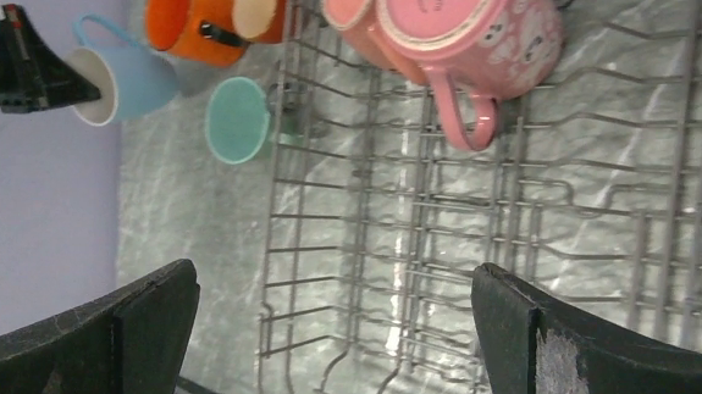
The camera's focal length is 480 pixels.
After turning the printed photo 360 degrees, which side of the mint green cup is the pink mug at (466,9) on, left or right? Answer: Right.
To centre the mint green cup by trimming the frame, which side should I trim, right or left? Answer: Right.
If someone wants to set a spoon beside the pink mug on the side opposite the gripper, which side, left or right, in the camera's view should they use? Answer: Right.
